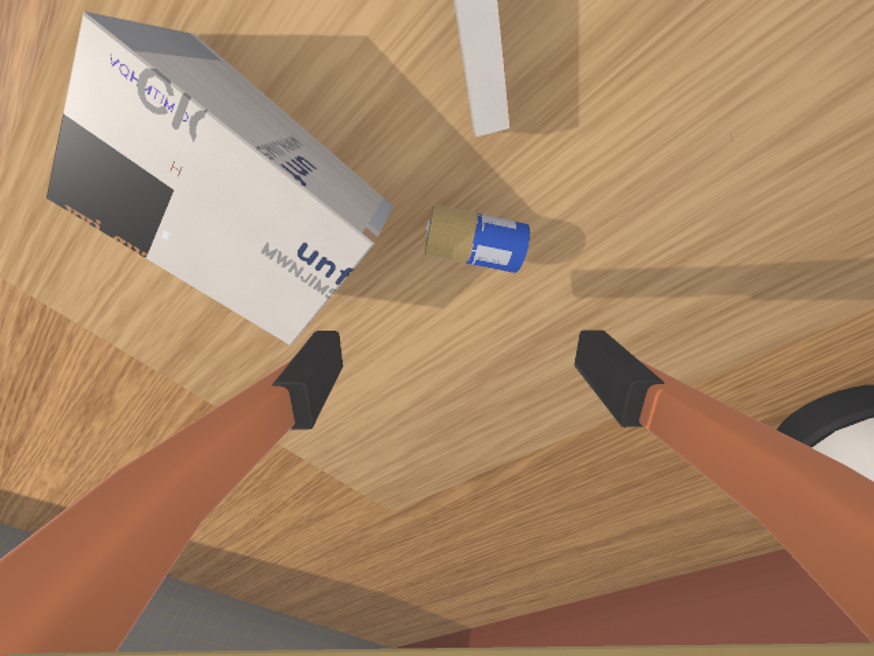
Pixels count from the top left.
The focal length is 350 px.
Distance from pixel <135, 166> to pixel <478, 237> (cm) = 13.8
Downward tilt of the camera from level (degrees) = 55
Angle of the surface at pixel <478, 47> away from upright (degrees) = 90
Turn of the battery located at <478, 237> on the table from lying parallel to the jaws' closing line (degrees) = 11
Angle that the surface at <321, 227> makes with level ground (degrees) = 0
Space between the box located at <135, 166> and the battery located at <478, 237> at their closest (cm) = 2.0
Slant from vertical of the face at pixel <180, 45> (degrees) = 0
